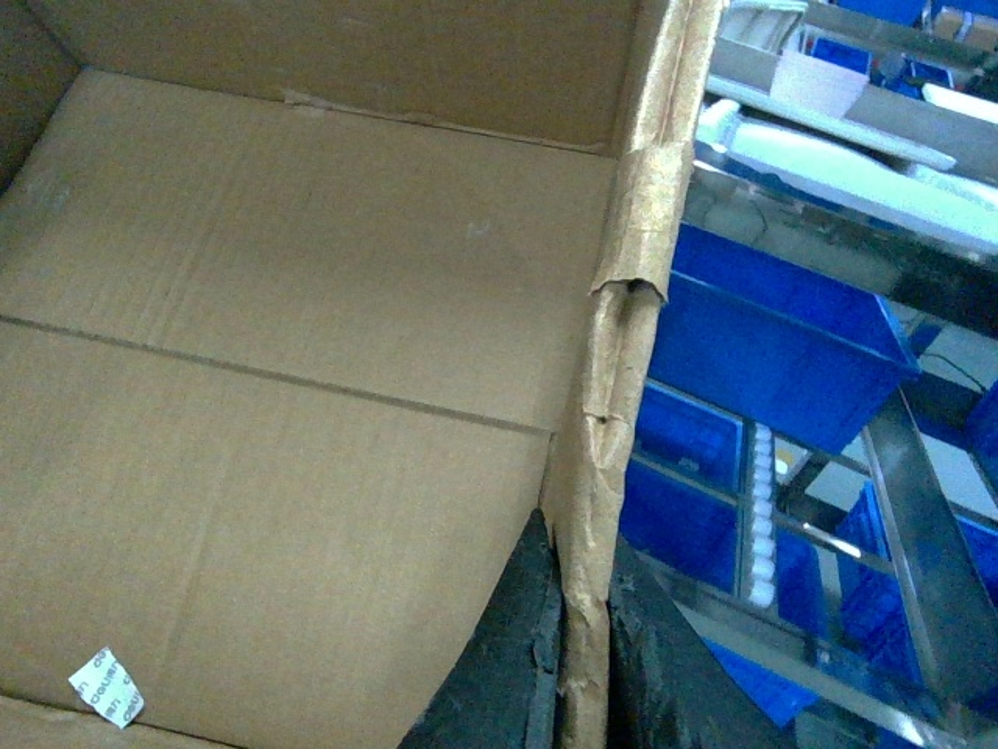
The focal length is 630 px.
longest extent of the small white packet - 0.028 m
